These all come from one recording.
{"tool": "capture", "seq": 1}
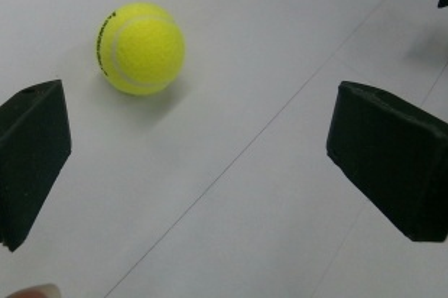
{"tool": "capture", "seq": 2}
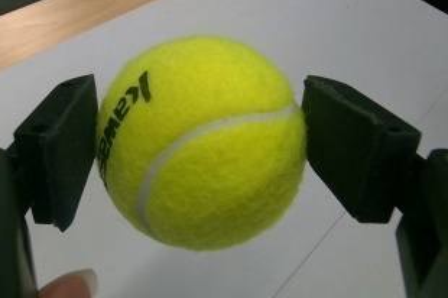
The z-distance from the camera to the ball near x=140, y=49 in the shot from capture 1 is 20.7 centimeters.
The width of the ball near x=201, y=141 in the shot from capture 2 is 5.4 centimeters.
